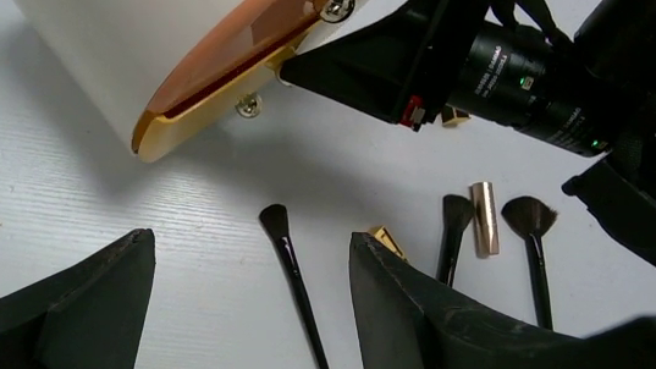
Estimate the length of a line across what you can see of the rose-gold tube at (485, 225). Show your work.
Actual size ~ 8.1 cm
Edge pixels: (481, 183), (488, 257)
Size in the image = sqrt((488 - 481)**2 + (257 - 183)**2) = 74 px
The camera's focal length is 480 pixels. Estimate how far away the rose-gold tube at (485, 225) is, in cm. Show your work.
Distance = focal length * actual size / size in the image = 480 * 8.1 / 74 = 52.5 cm
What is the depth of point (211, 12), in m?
0.212
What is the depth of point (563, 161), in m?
0.604
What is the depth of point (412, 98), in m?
0.296
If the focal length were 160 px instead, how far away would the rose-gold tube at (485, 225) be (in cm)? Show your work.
Distance = focal length * actual size / size in the image = 160 * 8.1 / 74 = 17.5 cm
